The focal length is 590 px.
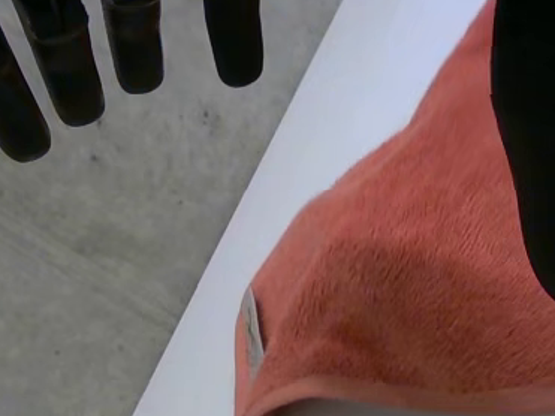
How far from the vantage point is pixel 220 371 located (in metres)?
0.412

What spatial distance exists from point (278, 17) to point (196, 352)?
0.434 meters

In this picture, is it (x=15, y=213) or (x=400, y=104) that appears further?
(x=15, y=213)

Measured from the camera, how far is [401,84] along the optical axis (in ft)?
1.465

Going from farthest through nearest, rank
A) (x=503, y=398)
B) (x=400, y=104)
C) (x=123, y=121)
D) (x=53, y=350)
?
(x=123, y=121) > (x=53, y=350) > (x=400, y=104) > (x=503, y=398)

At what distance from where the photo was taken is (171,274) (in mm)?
578

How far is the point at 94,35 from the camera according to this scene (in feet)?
1.955

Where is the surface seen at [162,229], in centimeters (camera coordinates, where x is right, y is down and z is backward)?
(-11.6, 2.2, -58.5)

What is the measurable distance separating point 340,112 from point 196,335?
0.760 feet

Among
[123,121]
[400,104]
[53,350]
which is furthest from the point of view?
[123,121]

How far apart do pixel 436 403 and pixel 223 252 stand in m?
0.373

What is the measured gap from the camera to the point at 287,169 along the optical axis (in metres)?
0.558

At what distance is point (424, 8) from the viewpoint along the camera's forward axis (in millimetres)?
506

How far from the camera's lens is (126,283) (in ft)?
1.810

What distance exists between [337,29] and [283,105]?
0.366 feet

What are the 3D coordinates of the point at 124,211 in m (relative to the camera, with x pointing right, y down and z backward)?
(-0.149, 0.004, -0.569)

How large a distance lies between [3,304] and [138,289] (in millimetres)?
123

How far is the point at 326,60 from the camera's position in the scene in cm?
67.5

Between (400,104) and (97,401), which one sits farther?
(97,401)

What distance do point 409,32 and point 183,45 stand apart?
257mm

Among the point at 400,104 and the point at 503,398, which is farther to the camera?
the point at 400,104

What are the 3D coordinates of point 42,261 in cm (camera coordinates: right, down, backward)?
(-21.3, 4.8, -51.7)

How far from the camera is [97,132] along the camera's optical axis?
0.574 metres
